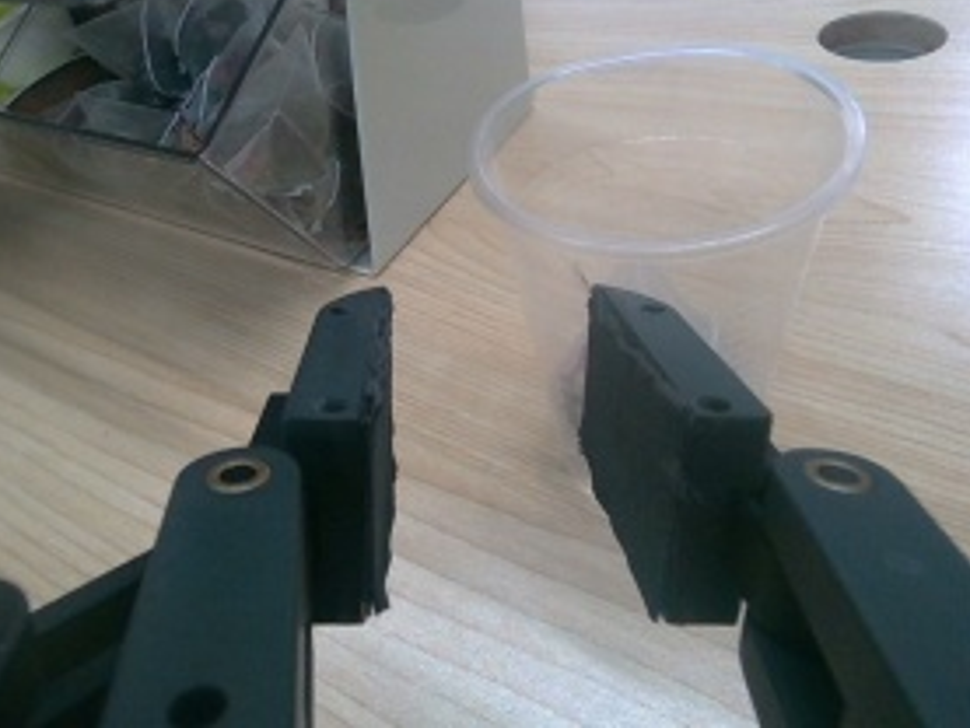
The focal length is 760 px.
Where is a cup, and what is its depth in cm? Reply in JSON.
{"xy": [667, 159], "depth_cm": 18.1}
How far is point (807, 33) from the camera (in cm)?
34.9
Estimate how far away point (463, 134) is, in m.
0.301
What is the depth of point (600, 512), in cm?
19.0
